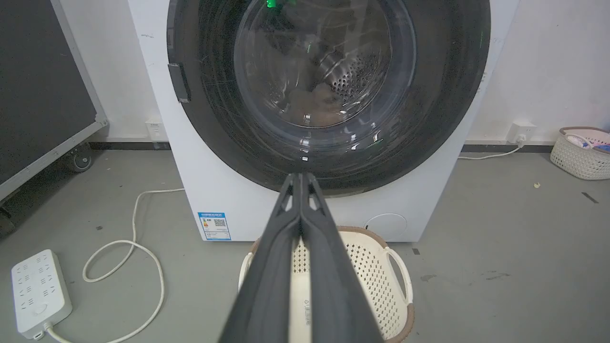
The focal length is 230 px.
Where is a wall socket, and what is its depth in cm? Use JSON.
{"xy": [522, 127], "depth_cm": 99.9}
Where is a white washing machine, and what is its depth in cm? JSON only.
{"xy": [325, 87], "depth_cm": 44.8}
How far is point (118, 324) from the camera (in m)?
0.488
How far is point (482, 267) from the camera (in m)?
0.613
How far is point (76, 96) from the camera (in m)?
0.855
